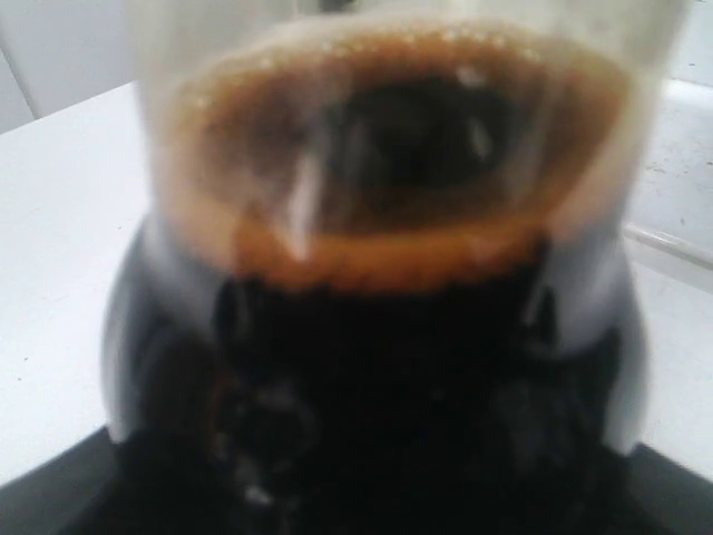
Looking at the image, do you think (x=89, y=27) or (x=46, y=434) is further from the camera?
(x=89, y=27)

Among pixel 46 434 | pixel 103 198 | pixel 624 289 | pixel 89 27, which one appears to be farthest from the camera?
pixel 89 27

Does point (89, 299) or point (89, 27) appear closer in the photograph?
point (89, 299)

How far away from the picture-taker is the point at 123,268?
0.34m

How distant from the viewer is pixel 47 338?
0.30 m

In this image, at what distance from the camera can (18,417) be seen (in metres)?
0.26

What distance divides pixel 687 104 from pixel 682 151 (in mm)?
77

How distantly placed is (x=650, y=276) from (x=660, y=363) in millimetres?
61

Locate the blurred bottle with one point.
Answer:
(390, 223)

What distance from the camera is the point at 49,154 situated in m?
0.44

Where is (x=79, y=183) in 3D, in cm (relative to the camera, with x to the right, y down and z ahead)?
(-20.4, -4.4, 41.0)

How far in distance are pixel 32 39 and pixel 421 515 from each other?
1.10 m

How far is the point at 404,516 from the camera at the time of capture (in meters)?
0.06

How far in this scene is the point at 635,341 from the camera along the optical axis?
0.26 m

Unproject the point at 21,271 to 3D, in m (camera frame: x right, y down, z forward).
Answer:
(-0.203, 0.017, 0.338)

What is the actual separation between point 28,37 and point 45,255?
0.77 metres

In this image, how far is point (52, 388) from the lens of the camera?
0.27 m

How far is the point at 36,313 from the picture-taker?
0.31m
